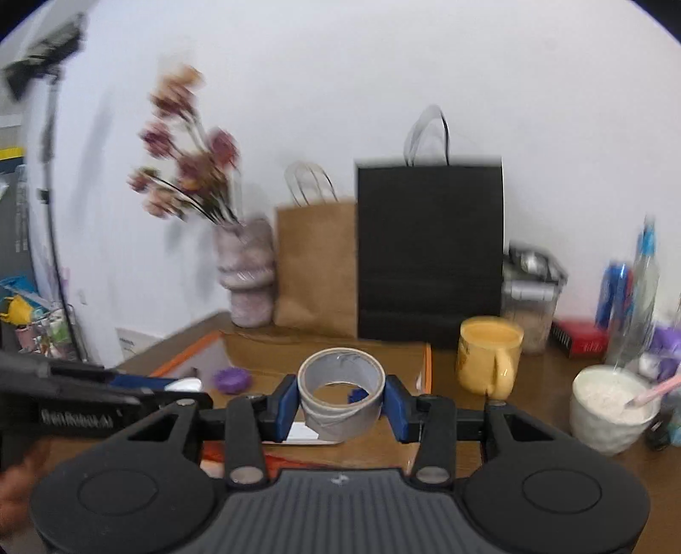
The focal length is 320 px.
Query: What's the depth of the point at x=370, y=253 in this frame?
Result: Maybe 53.7 cm.
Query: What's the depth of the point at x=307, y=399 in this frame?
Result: Maybe 12.4 cm.
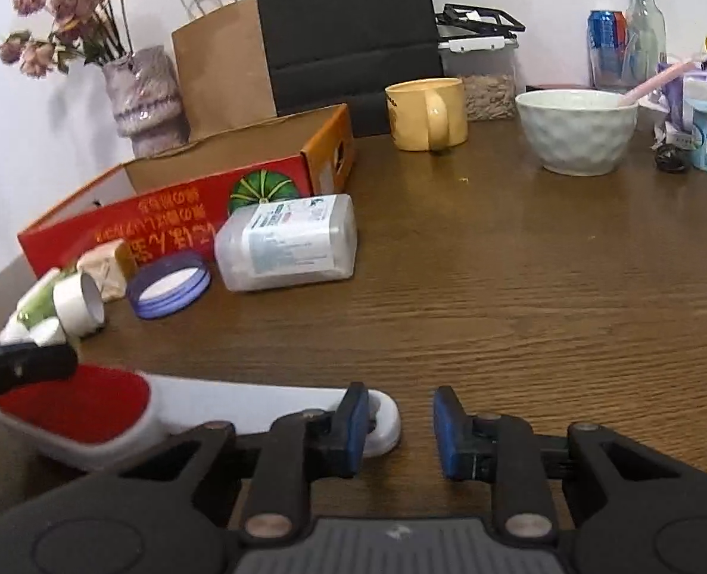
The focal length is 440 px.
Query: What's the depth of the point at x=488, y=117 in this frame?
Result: Maybe 58.0 cm.
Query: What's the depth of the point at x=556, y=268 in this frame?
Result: Maybe 23.8 cm.
